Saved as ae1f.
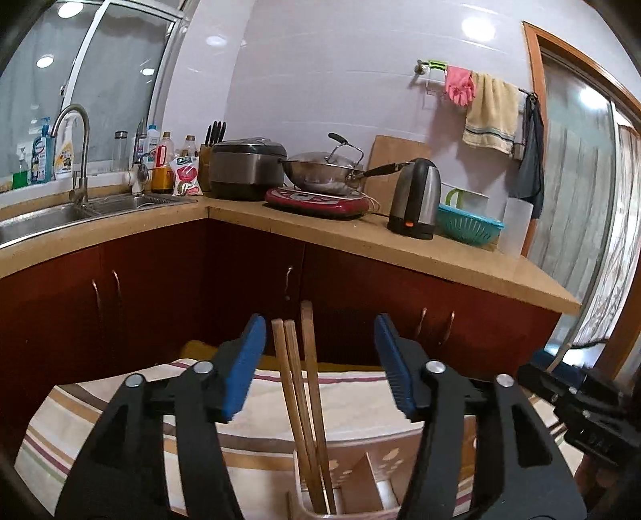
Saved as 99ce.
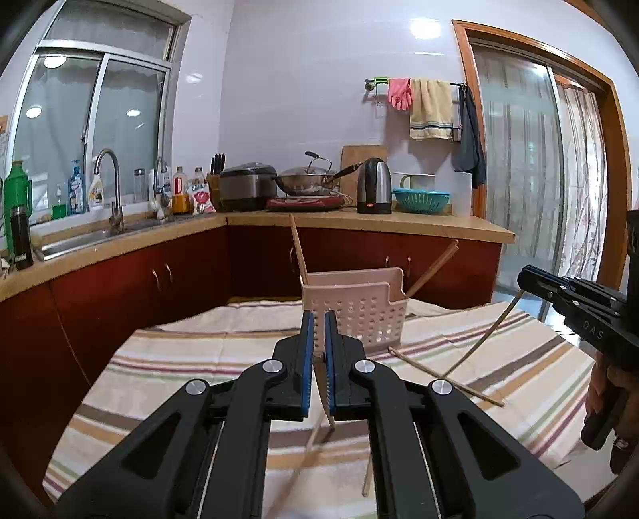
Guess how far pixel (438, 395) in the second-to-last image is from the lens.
around 60 millimeters
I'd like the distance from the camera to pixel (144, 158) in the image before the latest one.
around 807 millimeters
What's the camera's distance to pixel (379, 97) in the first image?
around 954 millimeters
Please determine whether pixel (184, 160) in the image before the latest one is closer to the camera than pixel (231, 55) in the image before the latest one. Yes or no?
yes
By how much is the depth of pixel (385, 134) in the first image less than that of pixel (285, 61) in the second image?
288 millimeters
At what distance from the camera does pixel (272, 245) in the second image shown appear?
around 985 millimeters
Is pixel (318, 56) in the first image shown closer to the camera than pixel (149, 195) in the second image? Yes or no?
yes
